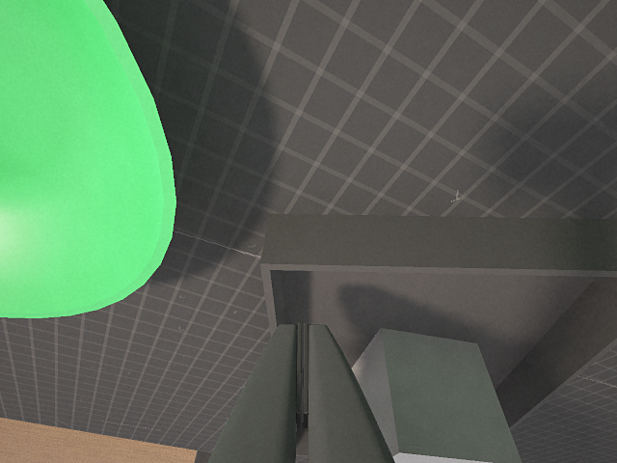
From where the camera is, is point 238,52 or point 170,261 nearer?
point 238,52

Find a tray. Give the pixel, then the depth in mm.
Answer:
[482,311], 162 mm

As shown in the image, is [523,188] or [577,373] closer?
[523,188]

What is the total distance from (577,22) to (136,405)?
1.106 ft

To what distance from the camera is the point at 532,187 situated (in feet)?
0.384

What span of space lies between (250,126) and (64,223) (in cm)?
7.8

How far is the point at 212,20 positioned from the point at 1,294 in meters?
0.121

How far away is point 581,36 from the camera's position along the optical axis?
8.6 cm

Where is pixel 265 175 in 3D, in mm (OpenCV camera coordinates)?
(-15, -20, 117)

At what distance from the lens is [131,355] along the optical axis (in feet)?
0.690

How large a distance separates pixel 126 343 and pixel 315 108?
7.21 inches

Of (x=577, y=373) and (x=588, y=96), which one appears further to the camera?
(x=577, y=373)

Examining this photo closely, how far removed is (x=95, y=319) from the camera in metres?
0.183

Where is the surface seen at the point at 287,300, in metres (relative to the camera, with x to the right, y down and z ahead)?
(-0.010, 0.033, 0.161)

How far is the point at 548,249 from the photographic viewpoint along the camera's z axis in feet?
0.374

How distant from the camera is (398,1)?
82mm

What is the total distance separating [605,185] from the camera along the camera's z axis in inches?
4.56

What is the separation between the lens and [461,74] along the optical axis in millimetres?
93

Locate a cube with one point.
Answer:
(434, 399)
